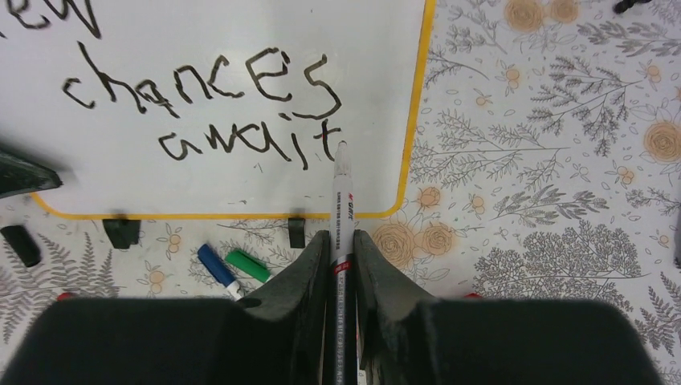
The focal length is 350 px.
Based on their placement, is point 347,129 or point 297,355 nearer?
point 297,355

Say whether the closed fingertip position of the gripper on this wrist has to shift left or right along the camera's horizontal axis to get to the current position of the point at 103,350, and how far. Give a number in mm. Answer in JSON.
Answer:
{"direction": "left", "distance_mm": 21}

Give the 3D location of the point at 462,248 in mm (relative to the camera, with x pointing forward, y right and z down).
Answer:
(315, 107, 47)

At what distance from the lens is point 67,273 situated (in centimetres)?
30.8

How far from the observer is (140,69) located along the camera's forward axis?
0.664 feet

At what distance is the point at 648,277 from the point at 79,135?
47.3 centimetres

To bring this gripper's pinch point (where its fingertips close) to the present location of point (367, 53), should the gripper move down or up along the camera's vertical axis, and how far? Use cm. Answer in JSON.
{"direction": "up", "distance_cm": 10.3}

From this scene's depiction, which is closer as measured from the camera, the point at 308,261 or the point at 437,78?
the point at 308,261

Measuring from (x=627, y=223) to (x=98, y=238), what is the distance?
486 millimetres

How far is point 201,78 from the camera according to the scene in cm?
21.0

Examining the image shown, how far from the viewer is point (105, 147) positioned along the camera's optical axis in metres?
0.233

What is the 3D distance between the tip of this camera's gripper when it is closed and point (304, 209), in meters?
0.145

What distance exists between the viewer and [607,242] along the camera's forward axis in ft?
1.037

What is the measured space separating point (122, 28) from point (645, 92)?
43.9cm

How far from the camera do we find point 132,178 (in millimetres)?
251

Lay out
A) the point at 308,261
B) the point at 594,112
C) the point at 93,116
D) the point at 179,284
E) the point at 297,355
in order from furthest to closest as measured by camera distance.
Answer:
the point at 594,112 > the point at 179,284 > the point at 93,116 > the point at 308,261 > the point at 297,355

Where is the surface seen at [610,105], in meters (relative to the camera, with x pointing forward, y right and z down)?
(0.332, 0.258, -0.088)

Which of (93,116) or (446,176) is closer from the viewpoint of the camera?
(93,116)

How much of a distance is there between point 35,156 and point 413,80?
25.9cm

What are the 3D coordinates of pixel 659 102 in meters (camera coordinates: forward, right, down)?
(0.333, 0.306, -0.091)

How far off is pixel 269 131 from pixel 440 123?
17.0cm

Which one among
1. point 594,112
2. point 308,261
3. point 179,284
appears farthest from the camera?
point 594,112

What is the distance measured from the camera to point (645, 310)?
1.014 ft

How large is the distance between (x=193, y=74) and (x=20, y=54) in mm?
90

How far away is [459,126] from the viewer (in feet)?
1.078

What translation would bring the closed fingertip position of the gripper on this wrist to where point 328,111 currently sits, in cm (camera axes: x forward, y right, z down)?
(8.5, -1.0, -7.5)

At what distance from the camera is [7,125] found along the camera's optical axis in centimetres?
21.8
